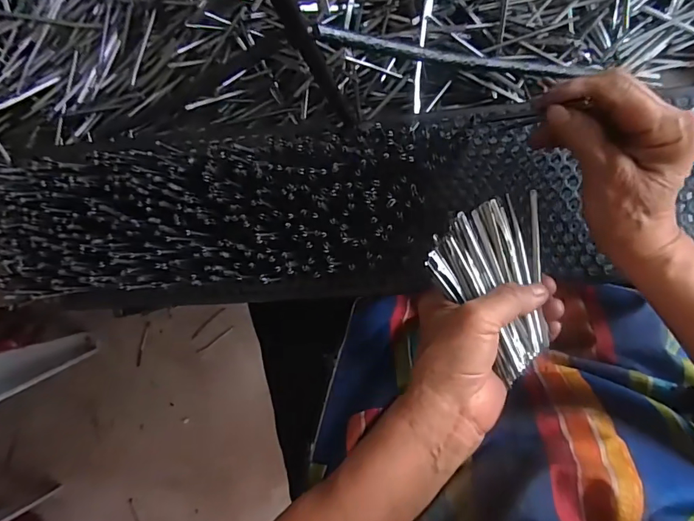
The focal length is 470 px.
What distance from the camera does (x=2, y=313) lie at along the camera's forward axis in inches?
38.39

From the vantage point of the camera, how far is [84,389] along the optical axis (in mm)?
1103

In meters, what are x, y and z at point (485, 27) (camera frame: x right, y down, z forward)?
(0.120, -0.200, 0.393)

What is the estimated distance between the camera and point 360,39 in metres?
0.240

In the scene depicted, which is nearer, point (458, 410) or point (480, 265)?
point (458, 410)

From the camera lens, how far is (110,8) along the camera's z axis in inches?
18.75

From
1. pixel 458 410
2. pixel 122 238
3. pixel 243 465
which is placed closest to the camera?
pixel 458 410

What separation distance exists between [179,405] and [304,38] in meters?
1.011

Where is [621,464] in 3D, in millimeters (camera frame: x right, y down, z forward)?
(167, 124, 271)

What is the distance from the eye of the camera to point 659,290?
282 mm

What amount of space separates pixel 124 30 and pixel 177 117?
102 millimetres

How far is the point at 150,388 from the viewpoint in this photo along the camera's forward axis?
108.6 cm

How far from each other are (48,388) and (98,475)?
0.227m

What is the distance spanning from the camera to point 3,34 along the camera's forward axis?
0.499m

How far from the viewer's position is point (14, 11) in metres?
0.492

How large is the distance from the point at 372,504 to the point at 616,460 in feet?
0.497

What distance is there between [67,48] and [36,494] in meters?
1.007

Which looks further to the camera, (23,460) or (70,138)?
(23,460)

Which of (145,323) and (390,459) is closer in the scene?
(390,459)

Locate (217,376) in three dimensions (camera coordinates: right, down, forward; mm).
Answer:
(-286, 259, 1065)

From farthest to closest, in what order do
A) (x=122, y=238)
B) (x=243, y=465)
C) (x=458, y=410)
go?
(x=243, y=465)
(x=122, y=238)
(x=458, y=410)

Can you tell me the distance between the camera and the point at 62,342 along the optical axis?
3.227 feet

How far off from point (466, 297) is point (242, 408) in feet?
2.795
